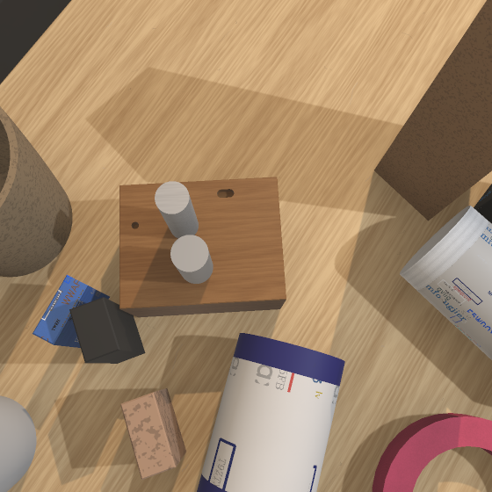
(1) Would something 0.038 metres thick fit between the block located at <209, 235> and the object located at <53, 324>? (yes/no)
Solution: no
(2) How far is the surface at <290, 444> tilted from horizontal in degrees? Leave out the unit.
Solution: 16
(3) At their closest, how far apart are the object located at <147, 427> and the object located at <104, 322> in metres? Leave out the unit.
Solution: 0.027
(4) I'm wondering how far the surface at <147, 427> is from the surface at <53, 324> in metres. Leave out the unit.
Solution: 0.081
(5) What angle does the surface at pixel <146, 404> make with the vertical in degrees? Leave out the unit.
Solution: 90
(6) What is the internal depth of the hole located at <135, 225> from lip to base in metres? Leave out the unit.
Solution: 0.006
